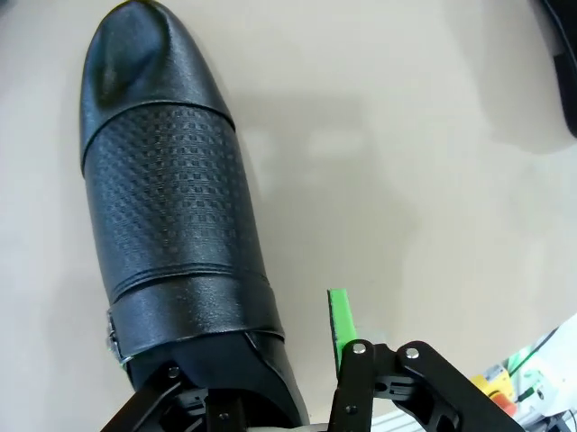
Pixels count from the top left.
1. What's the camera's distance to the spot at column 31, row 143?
Approximately 6.4 inches
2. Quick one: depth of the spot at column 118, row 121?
Approximately 5.0 inches
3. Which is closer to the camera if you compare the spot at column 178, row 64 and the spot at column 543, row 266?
The spot at column 178, row 64
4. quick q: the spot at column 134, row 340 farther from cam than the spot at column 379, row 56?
Nope
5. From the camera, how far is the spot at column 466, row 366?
Approximately 9.3 inches
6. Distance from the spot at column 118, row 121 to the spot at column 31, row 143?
Approximately 3.9 inches
